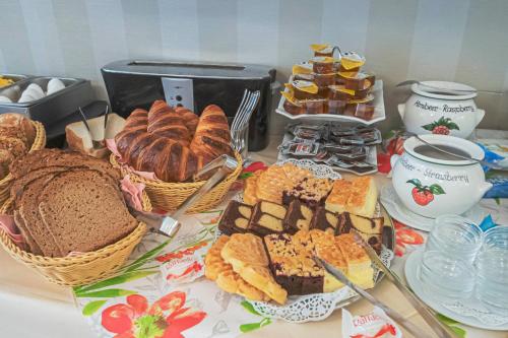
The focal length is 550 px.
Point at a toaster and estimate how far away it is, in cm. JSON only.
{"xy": [192, 88], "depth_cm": 115.3}
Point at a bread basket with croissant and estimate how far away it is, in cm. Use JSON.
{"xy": [175, 152], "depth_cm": 94.6}
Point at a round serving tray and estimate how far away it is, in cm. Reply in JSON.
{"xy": [333, 298], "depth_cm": 76.1}
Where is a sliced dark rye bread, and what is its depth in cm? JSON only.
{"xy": [59, 161], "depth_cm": 89.7}
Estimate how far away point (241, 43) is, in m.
1.251
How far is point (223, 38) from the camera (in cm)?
125.5
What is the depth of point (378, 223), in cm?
86.7
